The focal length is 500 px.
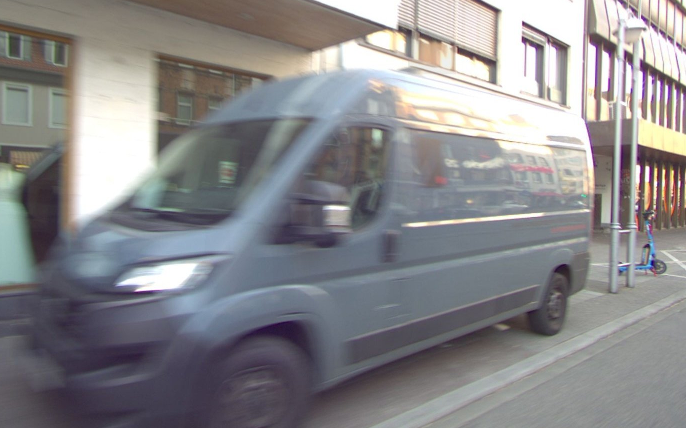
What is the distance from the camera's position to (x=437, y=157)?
12.7 feet

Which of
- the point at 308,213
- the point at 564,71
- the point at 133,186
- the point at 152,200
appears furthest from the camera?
the point at 564,71

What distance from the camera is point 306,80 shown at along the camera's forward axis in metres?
3.72

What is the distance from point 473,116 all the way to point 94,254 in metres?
3.14

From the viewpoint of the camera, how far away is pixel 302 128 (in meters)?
3.16

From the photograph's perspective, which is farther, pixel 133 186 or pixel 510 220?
pixel 510 220

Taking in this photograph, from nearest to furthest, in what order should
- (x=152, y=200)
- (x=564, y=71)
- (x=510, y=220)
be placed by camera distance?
(x=152, y=200) < (x=510, y=220) < (x=564, y=71)

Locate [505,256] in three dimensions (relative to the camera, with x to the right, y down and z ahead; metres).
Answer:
(1.46, 0.37, 4.68)

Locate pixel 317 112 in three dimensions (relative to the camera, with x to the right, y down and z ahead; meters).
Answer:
(-0.17, -0.63, 3.20)

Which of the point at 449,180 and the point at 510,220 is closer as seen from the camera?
the point at 449,180

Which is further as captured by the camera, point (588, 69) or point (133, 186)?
point (588, 69)

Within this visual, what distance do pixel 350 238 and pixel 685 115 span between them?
27673 mm

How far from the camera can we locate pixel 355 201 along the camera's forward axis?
12.1ft

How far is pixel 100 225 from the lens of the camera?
3170 millimetres

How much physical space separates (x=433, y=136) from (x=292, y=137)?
1.32 m

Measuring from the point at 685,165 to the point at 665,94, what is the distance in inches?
187

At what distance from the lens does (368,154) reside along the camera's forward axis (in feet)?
12.2

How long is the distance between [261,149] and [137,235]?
0.92 meters

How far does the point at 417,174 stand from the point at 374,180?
1.02 feet

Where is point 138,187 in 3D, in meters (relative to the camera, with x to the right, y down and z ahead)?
(-1.64, -0.21, 3.84)

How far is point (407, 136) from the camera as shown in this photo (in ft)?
11.9

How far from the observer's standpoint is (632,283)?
910cm

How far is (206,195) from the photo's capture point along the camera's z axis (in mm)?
3153
